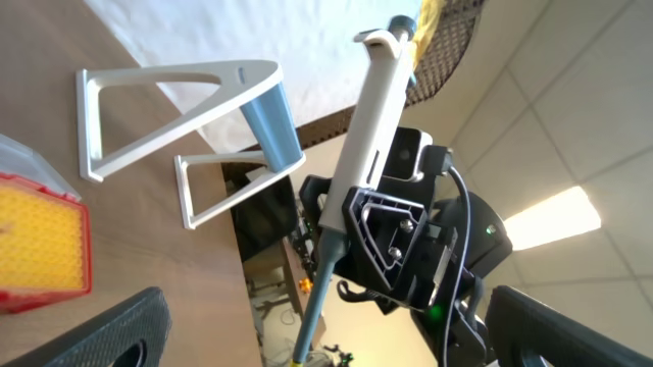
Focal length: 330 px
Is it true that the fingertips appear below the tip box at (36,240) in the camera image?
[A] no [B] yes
[B] yes
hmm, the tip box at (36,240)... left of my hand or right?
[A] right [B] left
[B] left
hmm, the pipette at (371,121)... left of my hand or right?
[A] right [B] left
[A] right
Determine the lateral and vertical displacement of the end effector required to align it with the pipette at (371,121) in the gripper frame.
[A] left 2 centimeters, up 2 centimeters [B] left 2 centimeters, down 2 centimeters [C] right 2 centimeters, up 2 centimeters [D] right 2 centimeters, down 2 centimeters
[C] right 2 centimeters, up 2 centimeters
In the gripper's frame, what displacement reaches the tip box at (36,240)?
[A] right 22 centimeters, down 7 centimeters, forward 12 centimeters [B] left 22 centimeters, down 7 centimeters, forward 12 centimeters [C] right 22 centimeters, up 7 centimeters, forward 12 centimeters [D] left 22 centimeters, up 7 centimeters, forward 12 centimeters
[B] left 22 centimeters, down 7 centimeters, forward 12 centimeters
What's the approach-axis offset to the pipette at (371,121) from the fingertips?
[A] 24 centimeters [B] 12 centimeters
[B] 12 centimeters
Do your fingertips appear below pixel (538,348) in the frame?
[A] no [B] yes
[A] no
